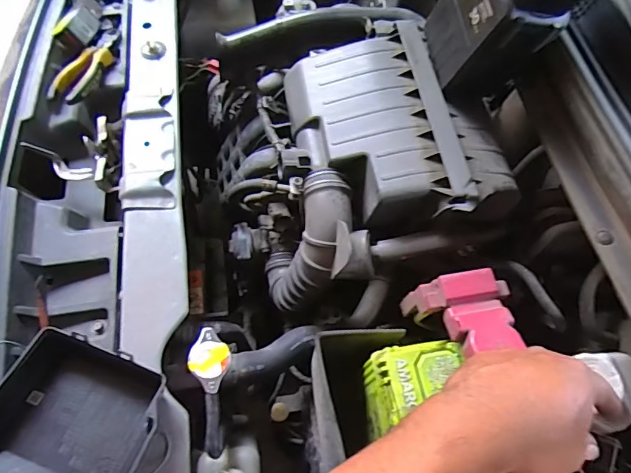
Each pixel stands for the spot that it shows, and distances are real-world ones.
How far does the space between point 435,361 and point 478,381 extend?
4.99 inches

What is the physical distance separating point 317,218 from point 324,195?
2.7cm

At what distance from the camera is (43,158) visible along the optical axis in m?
0.594

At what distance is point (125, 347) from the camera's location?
499 mm

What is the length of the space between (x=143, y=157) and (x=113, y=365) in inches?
10.36

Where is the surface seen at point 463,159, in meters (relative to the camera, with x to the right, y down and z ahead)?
(0.157, -0.083, 0.497)

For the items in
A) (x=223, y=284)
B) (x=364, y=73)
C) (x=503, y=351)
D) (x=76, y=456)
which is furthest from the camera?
(x=223, y=284)

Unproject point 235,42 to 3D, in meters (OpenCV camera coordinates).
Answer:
(-0.114, -0.277, 0.650)

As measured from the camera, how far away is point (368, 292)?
2.229 ft

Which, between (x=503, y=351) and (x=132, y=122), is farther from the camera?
(x=132, y=122)

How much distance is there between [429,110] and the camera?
1.701 ft

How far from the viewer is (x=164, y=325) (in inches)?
20.00

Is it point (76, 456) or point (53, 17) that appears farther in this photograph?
point (53, 17)

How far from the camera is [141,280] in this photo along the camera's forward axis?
52.9 cm

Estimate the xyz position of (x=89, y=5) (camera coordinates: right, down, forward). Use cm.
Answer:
(-33.2, -34.0, 66.1)

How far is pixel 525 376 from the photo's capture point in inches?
12.96

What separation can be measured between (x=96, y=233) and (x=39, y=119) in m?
0.187

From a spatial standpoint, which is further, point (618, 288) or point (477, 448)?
point (618, 288)

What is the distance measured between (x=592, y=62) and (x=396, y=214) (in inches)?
9.59

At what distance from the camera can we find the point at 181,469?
0.449m

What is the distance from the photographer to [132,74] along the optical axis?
0.657m

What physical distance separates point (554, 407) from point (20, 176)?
61.7 cm

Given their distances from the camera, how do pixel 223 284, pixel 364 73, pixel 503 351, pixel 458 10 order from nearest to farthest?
1. pixel 503 351
2. pixel 458 10
3. pixel 364 73
4. pixel 223 284
